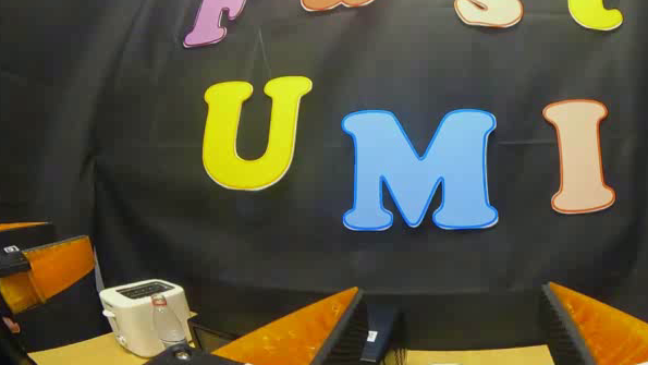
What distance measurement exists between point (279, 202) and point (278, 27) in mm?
522

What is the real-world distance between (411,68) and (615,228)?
64.3cm

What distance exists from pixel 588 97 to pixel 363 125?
1.774 ft

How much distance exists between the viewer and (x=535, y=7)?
0.669 metres

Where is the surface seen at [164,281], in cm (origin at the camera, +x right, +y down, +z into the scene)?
(-43.9, 29.1, 82.3)

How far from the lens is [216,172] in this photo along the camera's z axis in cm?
88.2

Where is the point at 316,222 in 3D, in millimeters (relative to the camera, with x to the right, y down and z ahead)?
(-20, 104, 808)

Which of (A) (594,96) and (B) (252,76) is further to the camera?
(B) (252,76)

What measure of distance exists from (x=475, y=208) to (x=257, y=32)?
777 mm

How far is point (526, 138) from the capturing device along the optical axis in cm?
65.9

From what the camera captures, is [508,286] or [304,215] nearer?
[508,286]

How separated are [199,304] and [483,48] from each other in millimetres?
1046

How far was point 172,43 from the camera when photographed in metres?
0.980

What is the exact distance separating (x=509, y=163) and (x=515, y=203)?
0.099m

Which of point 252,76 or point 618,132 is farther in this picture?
point 252,76

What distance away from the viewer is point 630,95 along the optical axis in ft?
1.861

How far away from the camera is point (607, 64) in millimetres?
594

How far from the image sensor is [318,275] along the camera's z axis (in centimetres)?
80.3

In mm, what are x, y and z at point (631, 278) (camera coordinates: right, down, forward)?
(660, 285, 544)

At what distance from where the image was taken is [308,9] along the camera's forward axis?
0.865m

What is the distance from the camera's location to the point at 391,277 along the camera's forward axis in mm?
747
